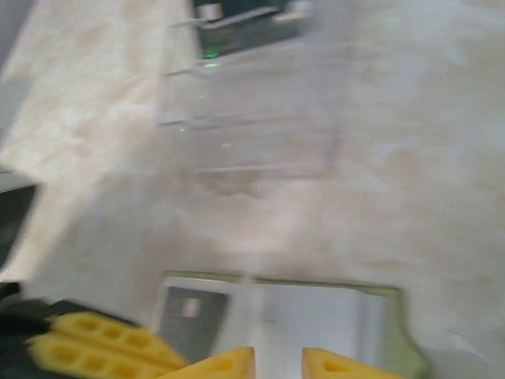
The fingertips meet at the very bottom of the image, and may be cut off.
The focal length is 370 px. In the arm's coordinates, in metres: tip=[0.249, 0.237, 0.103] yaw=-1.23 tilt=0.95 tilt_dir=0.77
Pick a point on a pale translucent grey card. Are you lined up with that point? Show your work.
Pale translucent grey card: pixel (249, 121)
Spot straight below the gripper: (379, 368)
Gap right in the image ≈ -0.073 m
Gap up in the image ≈ 0.162 m
Image right, in the arm's axes = (cos(yaw), sin(yaw)) = (cos(-1.23), sin(-1.23)) = (0.334, -0.942)
Image up, in the arm's axes = (-sin(yaw), cos(yaw)) = (0.942, 0.334)
Move = gap right × image right + gap up × image up = -0.073 × (0.334, -0.942) + 0.162 × (0.942, 0.334) = (0.128, 0.123) m
New position = tip + move = (0.249, 0.237) + (0.128, 0.123) = (0.377, 0.360) m
Distance to move = √(0.128² + 0.123²) = 0.178 m
Lined up (within 0.02 m)? 0.178 ≥ 0.02, so no
